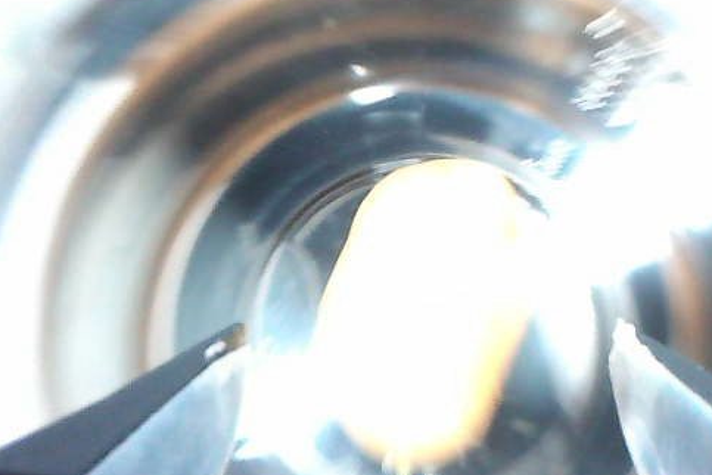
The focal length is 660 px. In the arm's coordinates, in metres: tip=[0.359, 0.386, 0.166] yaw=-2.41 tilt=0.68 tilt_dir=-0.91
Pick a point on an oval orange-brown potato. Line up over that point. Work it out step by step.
Oval orange-brown potato: pixel (420, 301)
Where the gripper would land: (419, 363)
Offset right in the image ≈ 0.000 m
Offset up in the image ≈ 0.016 m
Image right, in the arm's axes = (cos(yaw), sin(yaw)) = (cos(-2.41), sin(-2.41)) = (-0.744, -0.668)
Image up, in the arm's axes = (-sin(yaw), cos(yaw)) = (0.668, -0.744)
Move = offset right × image right + offset up × image up = 0.000 × (-0.744, -0.668) + 0.016 × (0.668, -0.744) = (0.011, -0.012) m
Goal = tip + move = (0.359, 0.386) + (0.011, -0.012) = (0.370, 0.374) m
Distance to move = √(0.011² + (-0.012)²) = 0.016 m
Lined up before moving (within 0.02 m)? 0.016 < 0.02, so yes
